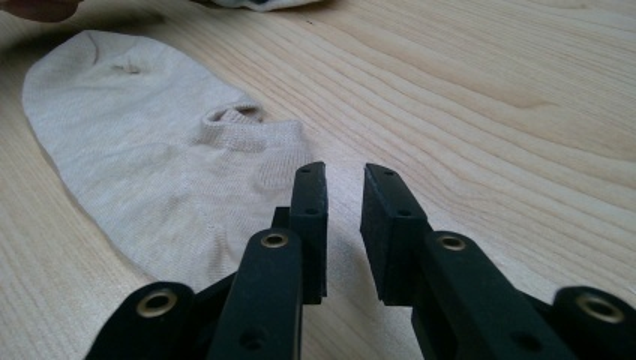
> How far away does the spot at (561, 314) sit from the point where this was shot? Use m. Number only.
0.056
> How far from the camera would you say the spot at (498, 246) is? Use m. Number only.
0.115
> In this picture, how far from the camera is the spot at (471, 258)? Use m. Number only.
0.064
